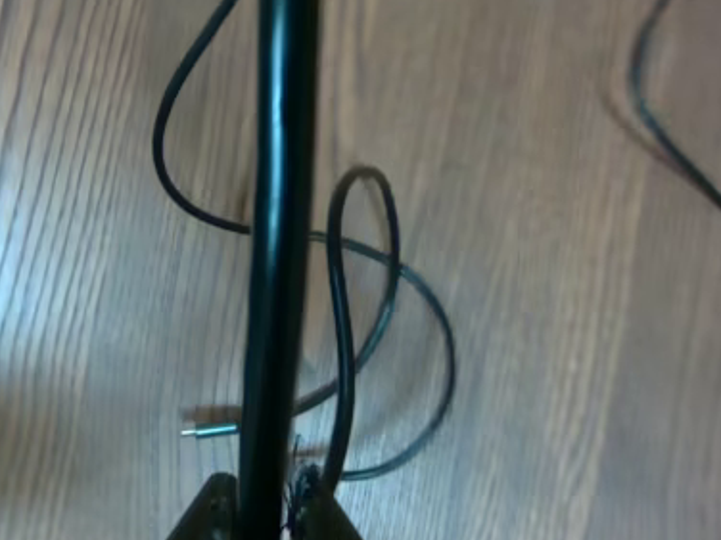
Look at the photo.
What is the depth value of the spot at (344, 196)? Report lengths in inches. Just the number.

13.3

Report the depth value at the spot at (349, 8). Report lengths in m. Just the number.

0.343

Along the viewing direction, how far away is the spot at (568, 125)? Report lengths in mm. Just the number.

361

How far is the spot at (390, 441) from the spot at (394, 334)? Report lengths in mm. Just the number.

58

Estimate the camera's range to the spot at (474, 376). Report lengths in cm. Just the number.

34.8

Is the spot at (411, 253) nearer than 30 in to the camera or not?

yes

